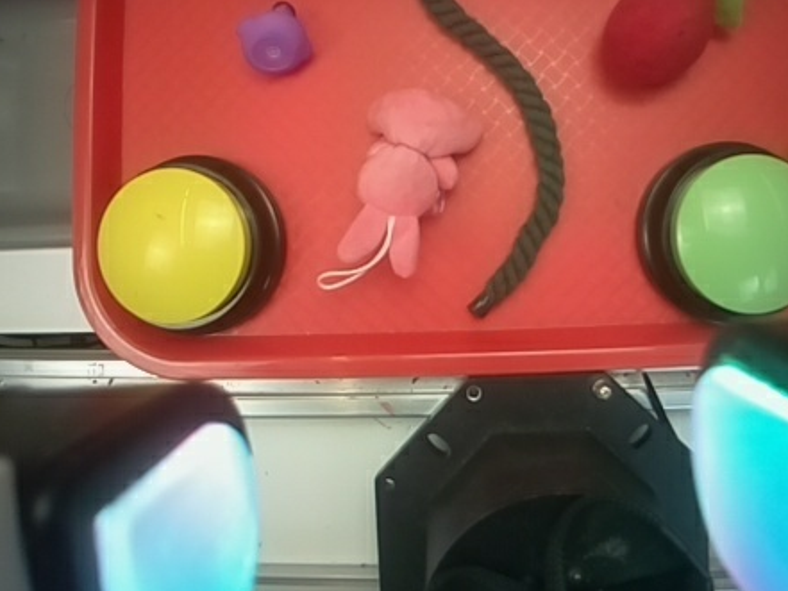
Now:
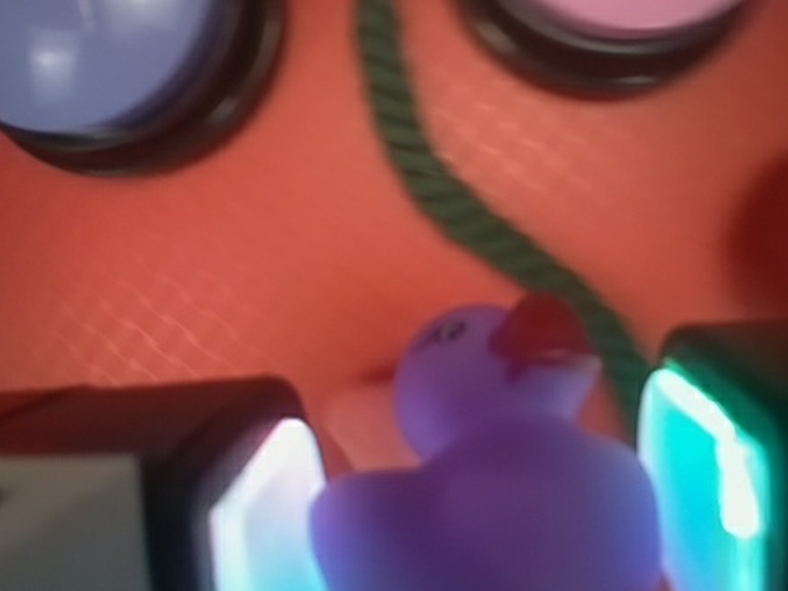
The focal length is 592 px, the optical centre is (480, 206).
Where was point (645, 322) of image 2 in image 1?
[551, 89]
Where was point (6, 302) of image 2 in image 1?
[196, 55]
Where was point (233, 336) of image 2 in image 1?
[322, 79]
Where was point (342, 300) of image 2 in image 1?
[383, 63]
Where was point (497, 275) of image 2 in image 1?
[469, 56]
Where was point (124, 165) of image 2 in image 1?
out of view
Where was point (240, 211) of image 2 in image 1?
[333, 13]
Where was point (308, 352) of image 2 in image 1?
[362, 90]
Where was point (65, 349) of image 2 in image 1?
[227, 81]
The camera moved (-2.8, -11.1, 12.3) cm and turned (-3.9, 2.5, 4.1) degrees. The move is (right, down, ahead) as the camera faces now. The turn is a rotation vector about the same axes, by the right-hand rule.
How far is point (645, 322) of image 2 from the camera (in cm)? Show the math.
Match in image 1: (551, 89)
Lens distortion: small
Without the rotation = (551, 89) rotated by (3.9, -2.5, -4.1) degrees = (516, 43)
Disparity in y = 43 - 322 = -279 px
Pixels from centre = 43 - 206 = -163 px
Depth = (focal length * move down - pixels from centre * move ahead) / disparity = (592 * (-11.1) - (-163) * 12.3) / (-279) = (-6571.2 - (-2004.9)) / (-279) = -4566.3 / (-279) = 16.4 cm
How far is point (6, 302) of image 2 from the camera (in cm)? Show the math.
Match in image 1: (196, 55)
Lens distortion: too large to triangulate
Estimated depth ~ 15.4 cm
